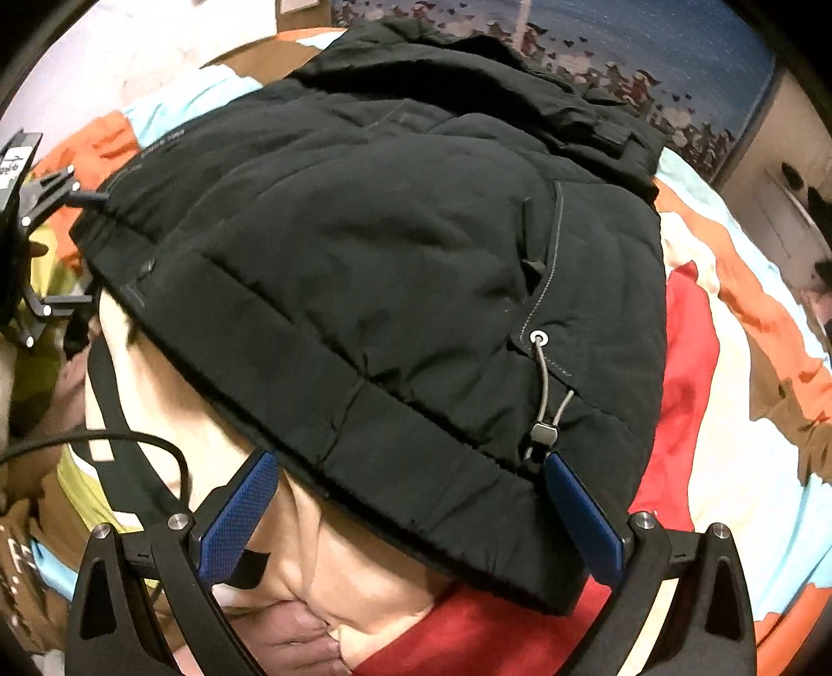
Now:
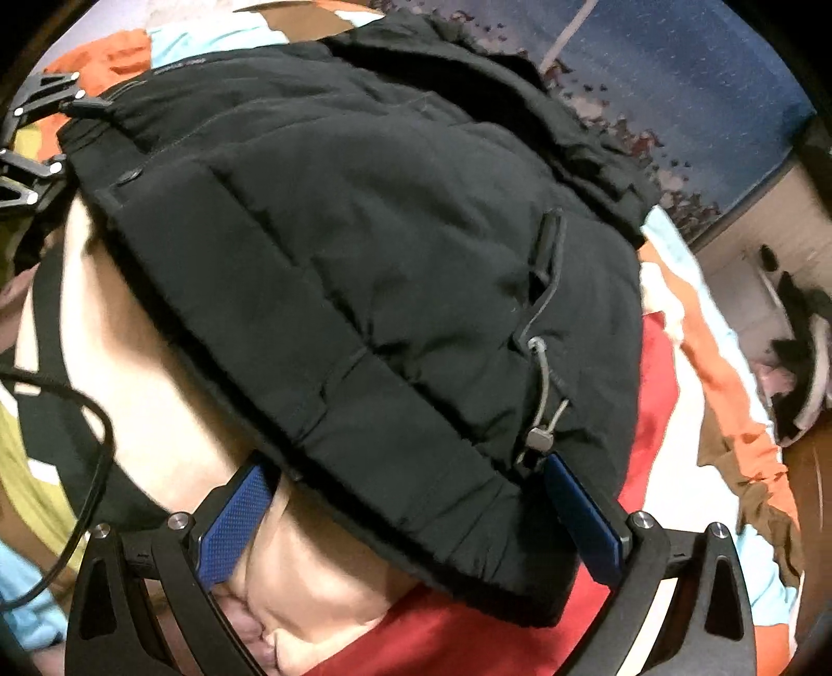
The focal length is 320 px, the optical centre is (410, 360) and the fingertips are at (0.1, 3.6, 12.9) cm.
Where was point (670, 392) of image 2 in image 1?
[709, 348]
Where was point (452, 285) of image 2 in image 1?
[437, 303]
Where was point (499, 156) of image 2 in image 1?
[475, 154]
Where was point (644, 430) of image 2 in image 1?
[681, 395]
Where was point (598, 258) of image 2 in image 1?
[604, 226]
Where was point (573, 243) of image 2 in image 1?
[573, 218]
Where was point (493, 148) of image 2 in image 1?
[470, 146]
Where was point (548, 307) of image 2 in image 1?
[546, 296]
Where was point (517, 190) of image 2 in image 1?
[496, 185]
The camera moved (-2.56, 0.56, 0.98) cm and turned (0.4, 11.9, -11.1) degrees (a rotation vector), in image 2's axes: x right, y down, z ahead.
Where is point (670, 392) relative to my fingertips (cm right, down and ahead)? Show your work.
Same point in image 1: (709, 348)
Lens distortion: too large to triangulate
Estimated depth ≈ 20.3 cm
Right of the camera ≈ 22.0 cm
Down from the camera ≈ 2.7 cm
From the fingertips = (right, down, depth) - fingertips = (22.0, 2.7, 20.3) - (0.1, 3.6, 12.9) = (21.9, -0.9, 7.4) cm
Between the fingers? no
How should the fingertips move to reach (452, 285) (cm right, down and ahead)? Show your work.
Same point in image 1: (437, 303)
Lens distortion: small
Corrected for the turn = (437, 303) rotated by (-0.4, -11.9, 11.1) degrees = (381, 305)
Shift in x = 381 - 452 = -71 px
Pixels from centre = 381 - 410 = -29 px
Depth = (focal length · move right - pixels from centre · move ahead) / shift = (320 · (-2.56) - (-29) · 0.98) / (-71) = (-819.2 - (-28.42)) / (-71) = -790.78 / (-71) = 11.1 cm
Right of the camera = (x - centre x) · depth / focal length = (452 - 410) · 11.1 / 320 = 1.5 cm
Down from the camera = (y - centre y) · depth / focal length = (285 - 360) · 11.1 / 320 = -2.6 cm
From the fingertips = (right, down, depth) - fingertips = (1.5, -2.6, 11.1) - (0.1, 3.6, 12.9) = (1.4, -6.2, -1.8) cm
Between the fingers? no
